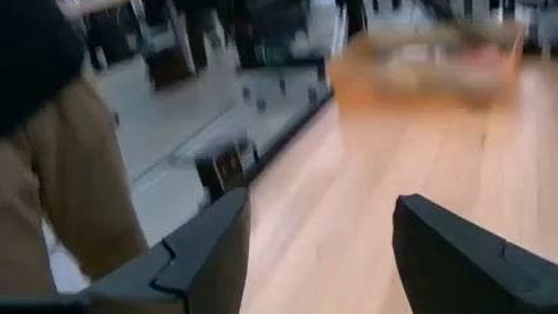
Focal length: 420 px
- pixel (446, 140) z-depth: 47.3 cm
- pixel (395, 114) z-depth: 56.4 cm
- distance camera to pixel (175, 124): 327.2 cm
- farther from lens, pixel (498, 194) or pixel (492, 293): pixel (498, 194)
